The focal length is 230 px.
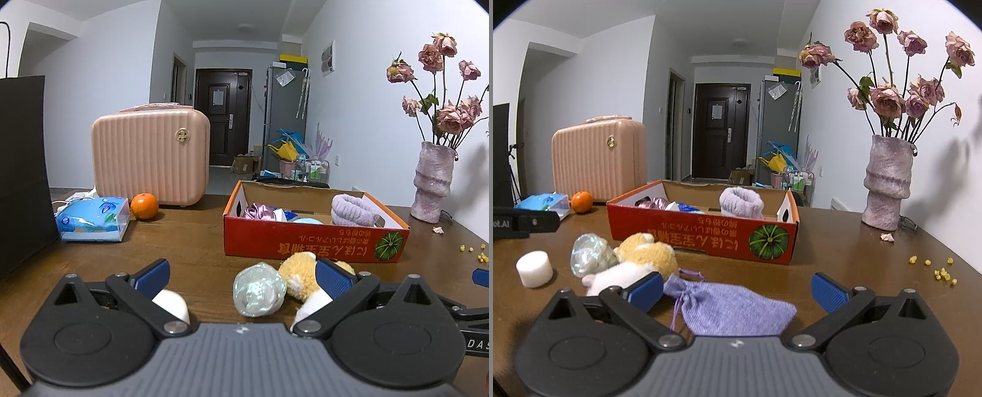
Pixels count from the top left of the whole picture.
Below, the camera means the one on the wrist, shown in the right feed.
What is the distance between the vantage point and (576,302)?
6.6 centimetres

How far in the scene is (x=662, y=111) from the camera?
3.04 metres

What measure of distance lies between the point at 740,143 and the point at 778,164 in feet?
7.77

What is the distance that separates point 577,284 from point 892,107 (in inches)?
23.85

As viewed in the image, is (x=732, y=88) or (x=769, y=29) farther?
(x=732, y=88)

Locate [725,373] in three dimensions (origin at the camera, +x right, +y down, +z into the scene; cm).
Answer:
(-0.3, 3.5, 4.4)

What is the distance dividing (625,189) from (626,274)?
41.6 cm

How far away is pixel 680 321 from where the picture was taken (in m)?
0.22

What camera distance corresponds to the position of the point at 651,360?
4.6cm

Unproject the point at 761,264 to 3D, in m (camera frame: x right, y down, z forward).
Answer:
(0.036, 0.068, 0.345)

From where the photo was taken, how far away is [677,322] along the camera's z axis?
219 mm

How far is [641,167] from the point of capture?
617 millimetres

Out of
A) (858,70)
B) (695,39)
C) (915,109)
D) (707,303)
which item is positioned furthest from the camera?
(695,39)

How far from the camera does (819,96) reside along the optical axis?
6.064ft

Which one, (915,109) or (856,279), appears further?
(915,109)

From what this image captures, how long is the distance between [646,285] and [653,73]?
3.29m

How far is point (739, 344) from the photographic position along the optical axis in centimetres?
5.5
